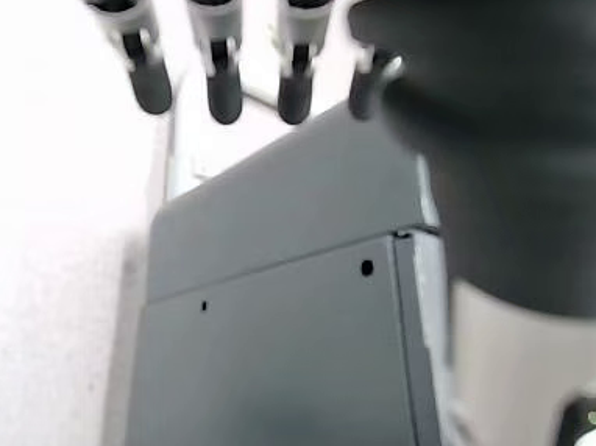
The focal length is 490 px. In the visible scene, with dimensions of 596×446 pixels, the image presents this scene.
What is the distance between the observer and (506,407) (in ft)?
0.259

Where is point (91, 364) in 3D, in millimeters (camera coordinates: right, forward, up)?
(-247, 566, -169)

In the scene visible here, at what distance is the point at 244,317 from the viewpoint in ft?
1.315

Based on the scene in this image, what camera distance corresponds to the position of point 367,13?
66 mm

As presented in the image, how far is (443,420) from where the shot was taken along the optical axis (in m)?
0.252

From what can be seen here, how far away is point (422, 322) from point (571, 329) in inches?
8.40

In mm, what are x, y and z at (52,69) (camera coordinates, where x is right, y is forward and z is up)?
(-336, 671, 209)

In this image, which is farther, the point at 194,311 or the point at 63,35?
the point at 63,35

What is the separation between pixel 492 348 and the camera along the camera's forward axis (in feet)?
0.247

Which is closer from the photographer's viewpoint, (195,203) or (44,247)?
(195,203)

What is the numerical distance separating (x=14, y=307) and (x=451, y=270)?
579mm

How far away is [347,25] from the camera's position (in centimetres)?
7.2

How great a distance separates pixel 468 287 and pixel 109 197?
2.142 ft

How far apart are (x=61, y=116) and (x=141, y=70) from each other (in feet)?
1.929

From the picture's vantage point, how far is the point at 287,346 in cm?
35.0

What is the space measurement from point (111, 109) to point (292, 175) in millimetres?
422

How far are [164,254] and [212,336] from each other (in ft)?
0.498

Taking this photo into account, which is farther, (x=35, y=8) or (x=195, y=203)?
(x=35, y=8)

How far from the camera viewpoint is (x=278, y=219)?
0.405 m

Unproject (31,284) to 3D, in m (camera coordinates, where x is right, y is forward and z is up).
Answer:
(-0.310, 0.556, -0.072)

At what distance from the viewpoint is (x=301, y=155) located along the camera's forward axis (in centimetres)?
40.8

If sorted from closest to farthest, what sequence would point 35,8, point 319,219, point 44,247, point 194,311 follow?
point 319,219 < point 194,311 < point 44,247 < point 35,8

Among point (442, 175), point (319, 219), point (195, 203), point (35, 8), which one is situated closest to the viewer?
point (442, 175)
